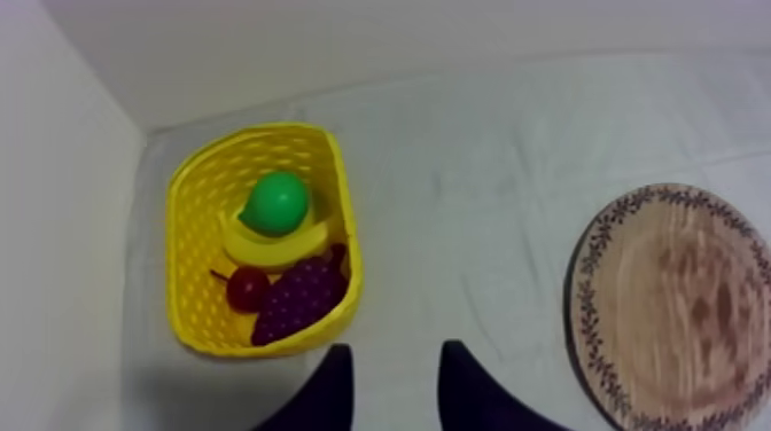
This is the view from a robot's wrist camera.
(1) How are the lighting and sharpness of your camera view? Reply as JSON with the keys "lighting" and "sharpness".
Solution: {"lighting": "dim", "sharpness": "soft and slightly blurry"}
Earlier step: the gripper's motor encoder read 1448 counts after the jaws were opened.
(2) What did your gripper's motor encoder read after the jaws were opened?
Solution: It read 1448 counts.
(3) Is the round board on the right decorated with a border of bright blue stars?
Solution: No, its border is a dark, leafy vine-like pattern.
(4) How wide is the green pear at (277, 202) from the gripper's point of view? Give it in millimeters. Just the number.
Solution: 65
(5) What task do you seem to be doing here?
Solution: I seem to be moving toy fruit between a container and a round board, though the direction isn't clear from this one photo.
